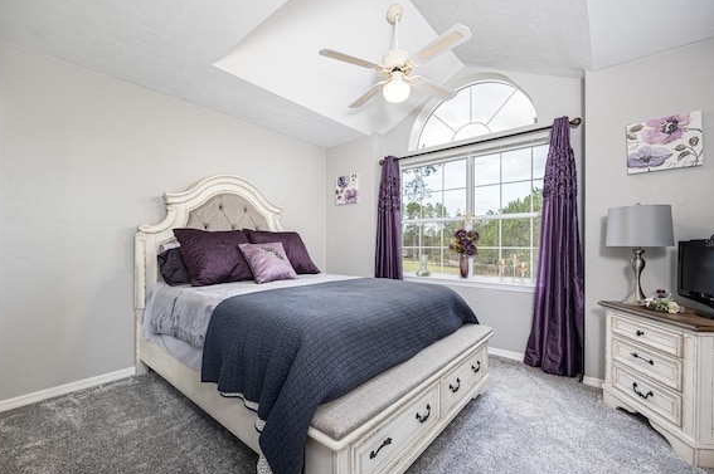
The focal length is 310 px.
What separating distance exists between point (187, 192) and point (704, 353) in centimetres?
363

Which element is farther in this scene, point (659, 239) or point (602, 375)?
point (602, 375)

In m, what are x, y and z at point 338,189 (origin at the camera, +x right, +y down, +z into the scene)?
(-0.27, -0.64, 4.23)

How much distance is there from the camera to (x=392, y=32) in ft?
9.43

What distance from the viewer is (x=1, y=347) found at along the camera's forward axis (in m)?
1.95

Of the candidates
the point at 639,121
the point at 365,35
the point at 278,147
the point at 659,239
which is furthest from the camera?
the point at 278,147

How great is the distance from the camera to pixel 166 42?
2130mm

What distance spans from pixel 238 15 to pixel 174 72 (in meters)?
0.86

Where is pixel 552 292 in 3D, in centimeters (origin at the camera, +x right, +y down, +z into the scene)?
(165, 47, 271)

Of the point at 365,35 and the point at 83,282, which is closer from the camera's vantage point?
the point at 83,282

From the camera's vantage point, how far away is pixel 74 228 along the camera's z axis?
2251 millimetres

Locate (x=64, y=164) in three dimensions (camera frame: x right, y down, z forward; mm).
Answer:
(-2126, -529, 2217)

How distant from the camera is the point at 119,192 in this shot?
2476mm

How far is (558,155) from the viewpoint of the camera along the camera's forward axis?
8.89 feet

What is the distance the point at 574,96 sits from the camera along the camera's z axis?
8.94 feet

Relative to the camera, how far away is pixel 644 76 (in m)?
2.33

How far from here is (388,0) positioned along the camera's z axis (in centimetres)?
266

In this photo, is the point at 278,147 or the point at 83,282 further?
the point at 278,147

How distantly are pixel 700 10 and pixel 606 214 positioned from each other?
50.1 inches

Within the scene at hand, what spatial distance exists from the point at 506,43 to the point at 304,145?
2452 mm

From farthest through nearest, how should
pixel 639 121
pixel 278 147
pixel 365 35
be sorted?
1. pixel 278 147
2. pixel 365 35
3. pixel 639 121

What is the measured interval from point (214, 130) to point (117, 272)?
160 centimetres

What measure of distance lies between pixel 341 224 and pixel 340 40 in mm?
2106
